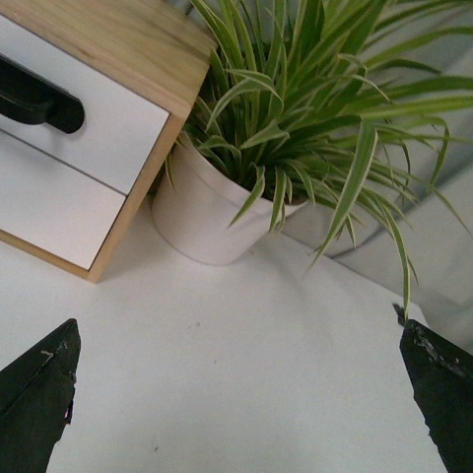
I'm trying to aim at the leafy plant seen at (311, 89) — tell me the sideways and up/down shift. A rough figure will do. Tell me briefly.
About 9 cm to the right and 1 cm up.
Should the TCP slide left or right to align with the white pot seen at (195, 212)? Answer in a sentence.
The answer is left.
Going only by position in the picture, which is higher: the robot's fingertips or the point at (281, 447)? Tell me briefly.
The robot's fingertips are higher in the picture.
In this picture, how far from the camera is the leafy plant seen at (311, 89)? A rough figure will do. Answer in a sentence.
Its depth is about 33 cm.
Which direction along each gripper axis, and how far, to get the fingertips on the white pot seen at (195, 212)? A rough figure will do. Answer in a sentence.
The hand-frame displacement from the fingertips to the white pot seen at (195, 212) is 2 cm to the left, 13 cm down and 33 cm forward.
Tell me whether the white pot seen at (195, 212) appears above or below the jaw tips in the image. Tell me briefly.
In the image, the white pot seen at (195, 212) is above the jaw tips.
